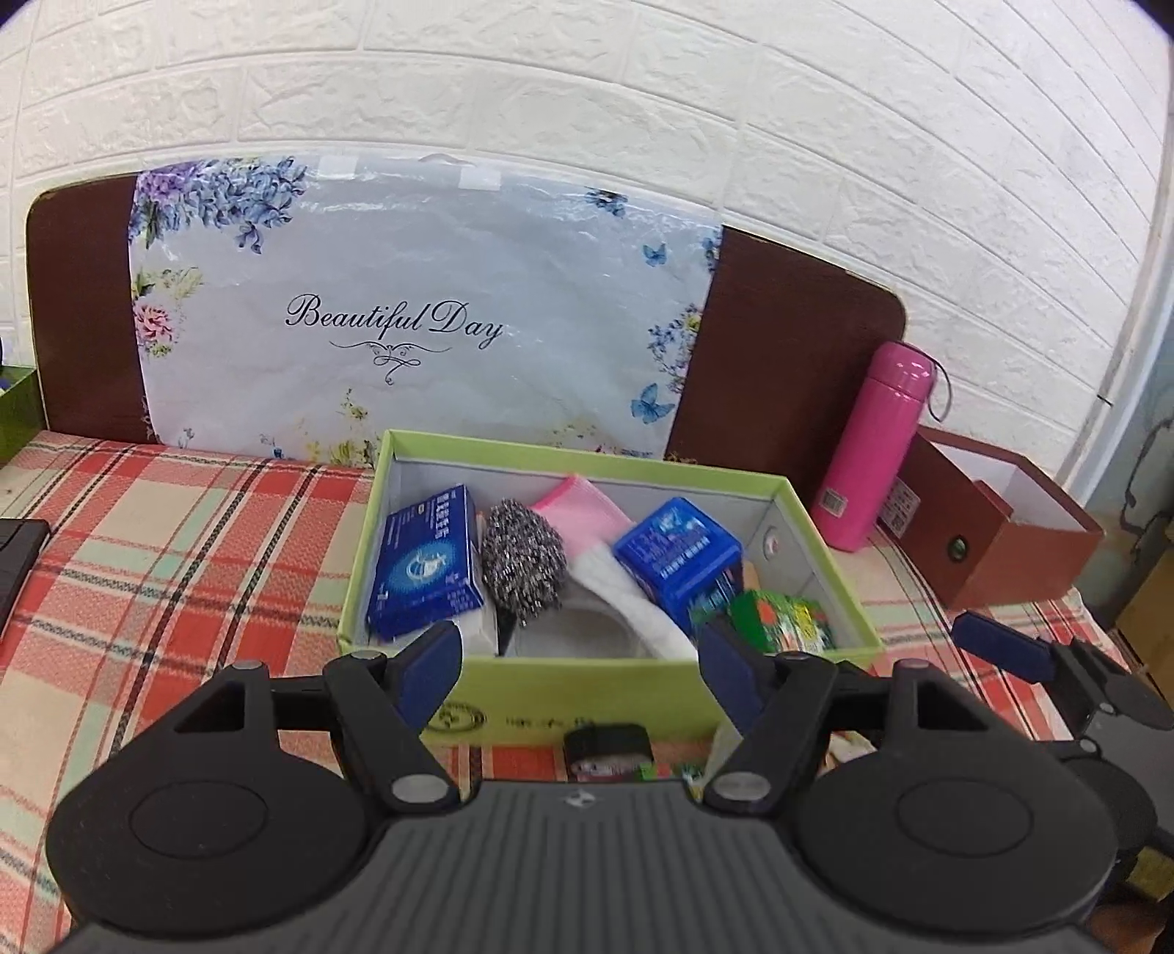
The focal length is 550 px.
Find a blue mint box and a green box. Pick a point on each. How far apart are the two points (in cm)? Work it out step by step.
Blue mint box: pixel (682, 558), depth ≈ 28.9 cm
Green box: pixel (503, 700), depth ≈ 23.3 cm
Offset across the image ≈ 10.7 cm
Depth offset = 28.9 − 23.3 = 5.6 cm
Total distance = √(offset across the image² + depth offset²) = √(10.7² + 5.6²) = 12.1 cm
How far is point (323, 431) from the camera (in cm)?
42.9
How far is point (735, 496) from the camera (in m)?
0.383
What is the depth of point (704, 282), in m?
0.398
